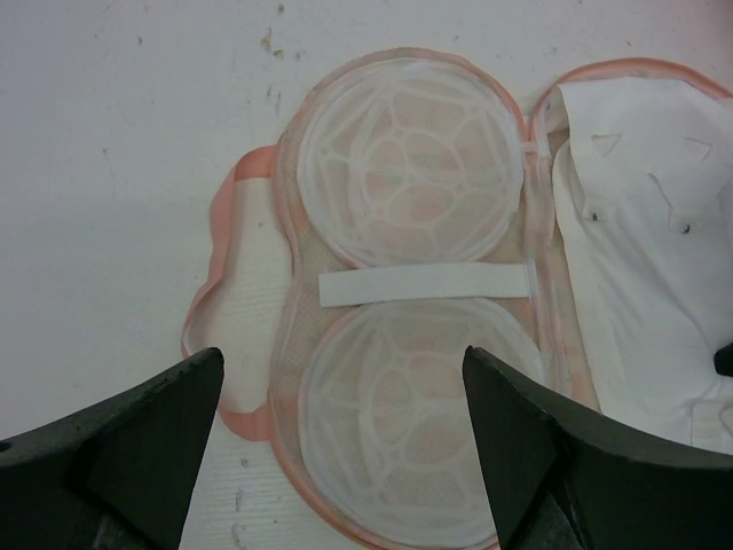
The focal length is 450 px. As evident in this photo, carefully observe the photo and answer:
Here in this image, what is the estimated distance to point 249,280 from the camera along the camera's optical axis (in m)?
0.297

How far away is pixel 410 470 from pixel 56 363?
237 mm

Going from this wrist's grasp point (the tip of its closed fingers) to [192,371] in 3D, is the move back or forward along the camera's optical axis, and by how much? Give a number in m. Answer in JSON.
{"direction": "back", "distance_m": 0.029}

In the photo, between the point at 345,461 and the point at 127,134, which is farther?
the point at 127,134

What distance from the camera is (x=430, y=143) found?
1.033ft

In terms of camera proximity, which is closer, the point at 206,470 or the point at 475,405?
the point at 475,405

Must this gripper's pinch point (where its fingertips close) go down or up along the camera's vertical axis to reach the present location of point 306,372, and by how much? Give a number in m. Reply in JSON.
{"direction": "down", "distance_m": 0.036}

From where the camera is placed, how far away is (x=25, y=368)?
0.931 ft

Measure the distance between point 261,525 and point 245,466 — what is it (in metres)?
0.036

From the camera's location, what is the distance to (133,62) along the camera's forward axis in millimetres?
325

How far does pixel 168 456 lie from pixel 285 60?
30.2 cm

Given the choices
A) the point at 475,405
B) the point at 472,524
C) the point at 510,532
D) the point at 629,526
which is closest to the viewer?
the point at 629,526

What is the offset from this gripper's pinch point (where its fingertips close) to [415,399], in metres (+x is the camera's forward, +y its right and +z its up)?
(0.135, 0.034, -0.052)

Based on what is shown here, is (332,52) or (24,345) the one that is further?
(332,52)

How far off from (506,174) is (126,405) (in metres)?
0.273

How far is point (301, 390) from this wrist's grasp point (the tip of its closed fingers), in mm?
149

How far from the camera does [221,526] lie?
270 millimetres

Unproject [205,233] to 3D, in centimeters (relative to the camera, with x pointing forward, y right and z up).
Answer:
(30.2, -11.4, 3.1)

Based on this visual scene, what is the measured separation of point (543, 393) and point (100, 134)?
1.115 feet

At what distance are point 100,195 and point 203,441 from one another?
252 mm

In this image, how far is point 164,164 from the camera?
31.1 centimetres

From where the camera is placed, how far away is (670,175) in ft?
0.953

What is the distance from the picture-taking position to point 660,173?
292 mm

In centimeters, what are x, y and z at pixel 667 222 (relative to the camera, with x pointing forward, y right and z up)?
(29.0, 19.3, 3.7)

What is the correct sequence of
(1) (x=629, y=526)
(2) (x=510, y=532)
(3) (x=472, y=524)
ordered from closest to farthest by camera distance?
(1) (x=629, y=526) < (2) (x=510, y=532) < (3) (x=472, y=524)

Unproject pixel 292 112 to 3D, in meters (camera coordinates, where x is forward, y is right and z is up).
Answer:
(0.320, -0.058, 0.119)

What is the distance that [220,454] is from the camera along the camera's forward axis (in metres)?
0.277
